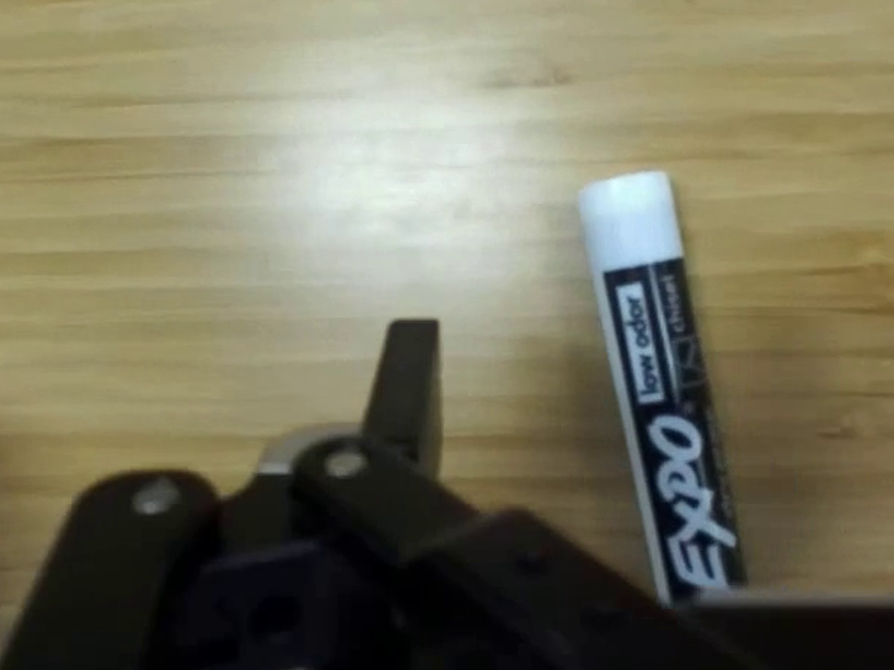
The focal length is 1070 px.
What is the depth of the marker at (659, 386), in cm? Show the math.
Physical size: about 1.6 cm
Edges: (616, 395), (705, 378)
Size in the image = sqrt((705 - 616)^2 + (395 - 378)^2) = 91 px
Distance = focal length * physical size / size in the image = 1070 * 1.6 / 91 = 18.8 cm
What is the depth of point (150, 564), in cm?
9.7
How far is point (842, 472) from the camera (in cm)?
20.8
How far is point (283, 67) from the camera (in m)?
0.222
